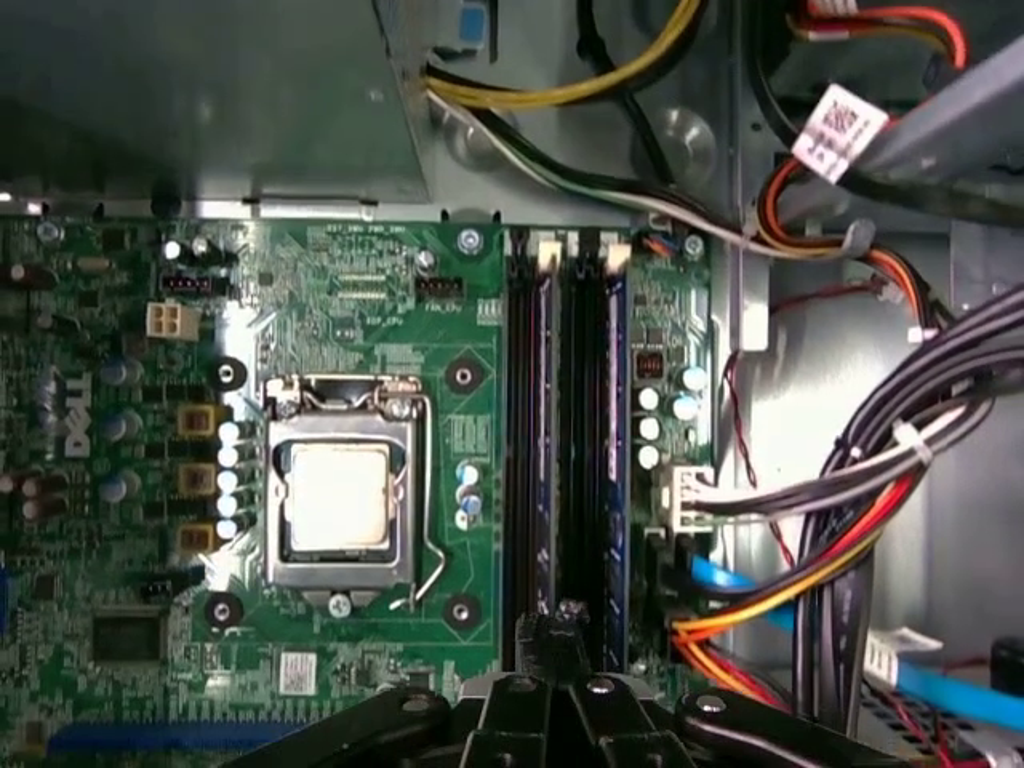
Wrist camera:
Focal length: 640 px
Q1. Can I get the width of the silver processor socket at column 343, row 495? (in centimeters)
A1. ~5.0 centimeters

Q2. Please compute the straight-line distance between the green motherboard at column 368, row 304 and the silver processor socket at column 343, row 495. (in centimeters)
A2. ~6.1 centimeters

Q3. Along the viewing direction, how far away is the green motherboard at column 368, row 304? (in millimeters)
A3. ~203 millimeters

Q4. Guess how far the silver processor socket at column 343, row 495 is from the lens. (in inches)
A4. ~7.7 inches

